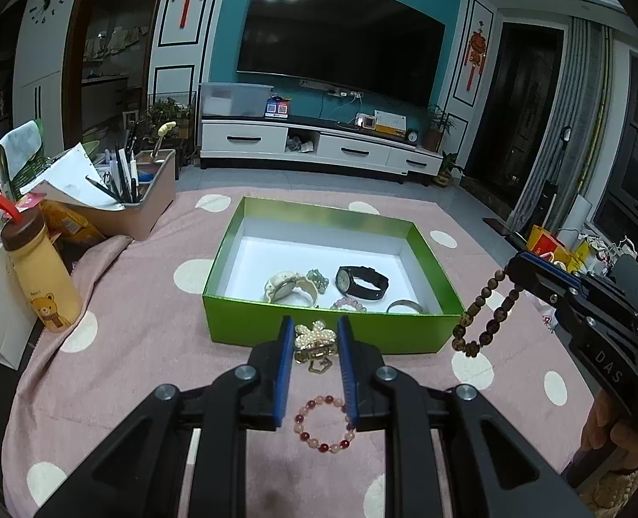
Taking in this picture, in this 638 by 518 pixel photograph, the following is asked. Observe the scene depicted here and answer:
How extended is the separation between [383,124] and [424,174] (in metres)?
0.61

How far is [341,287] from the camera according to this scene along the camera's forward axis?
0.36m

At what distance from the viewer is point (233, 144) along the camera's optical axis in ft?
5.37

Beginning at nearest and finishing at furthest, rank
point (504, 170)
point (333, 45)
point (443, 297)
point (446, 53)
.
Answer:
1. point (443, 297)
2. point (333, 45)
3. point (446, 53)
4. point (504, 170)

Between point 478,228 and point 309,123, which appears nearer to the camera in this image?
point 309,123

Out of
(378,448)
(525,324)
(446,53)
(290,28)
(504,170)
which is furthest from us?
(504,170)

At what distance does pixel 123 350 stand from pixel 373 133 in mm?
2131

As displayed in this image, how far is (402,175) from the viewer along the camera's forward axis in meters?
2.17

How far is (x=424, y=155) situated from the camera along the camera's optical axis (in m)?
2.08

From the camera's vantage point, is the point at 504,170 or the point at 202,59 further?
the point at 504,170

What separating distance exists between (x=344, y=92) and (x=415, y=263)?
1993 millimetres

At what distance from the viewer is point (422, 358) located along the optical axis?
293 mm

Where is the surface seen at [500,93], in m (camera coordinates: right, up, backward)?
(2.046, 1.841, -1.989)

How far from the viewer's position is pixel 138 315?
0.839 ft

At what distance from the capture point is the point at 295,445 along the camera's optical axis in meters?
0.19

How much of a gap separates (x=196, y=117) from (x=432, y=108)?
81.35 inches

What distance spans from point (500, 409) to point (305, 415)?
0.25 meters

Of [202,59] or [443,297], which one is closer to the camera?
[443,297]

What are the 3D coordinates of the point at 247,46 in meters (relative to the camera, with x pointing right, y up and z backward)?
(-0.512, 1.544, -1.400)

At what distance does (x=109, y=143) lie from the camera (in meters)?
2.03

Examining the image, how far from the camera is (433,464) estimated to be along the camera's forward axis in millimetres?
43

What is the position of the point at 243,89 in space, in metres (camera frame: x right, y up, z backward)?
(-0.494, 1.111, -1.427)

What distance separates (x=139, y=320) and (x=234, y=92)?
66.80 inches
